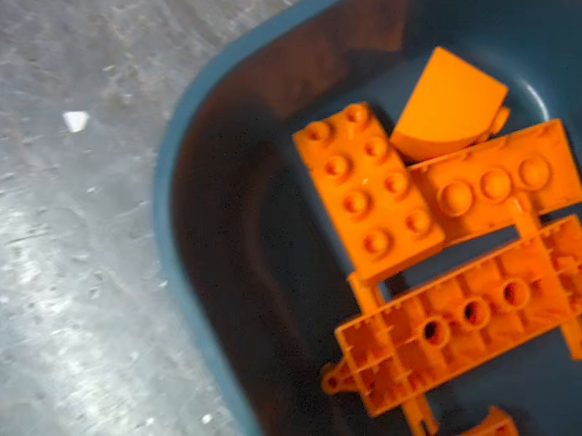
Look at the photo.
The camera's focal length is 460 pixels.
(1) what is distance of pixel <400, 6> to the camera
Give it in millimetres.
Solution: Estimated at 150 mm.
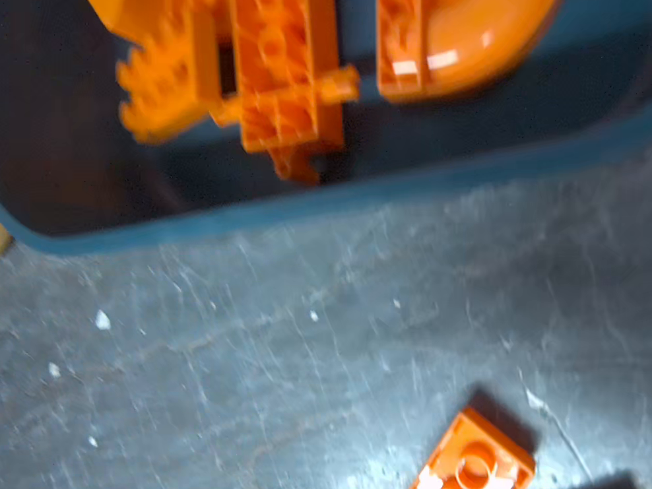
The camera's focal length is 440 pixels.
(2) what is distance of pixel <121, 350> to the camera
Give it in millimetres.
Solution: Estimated at 252 mm.
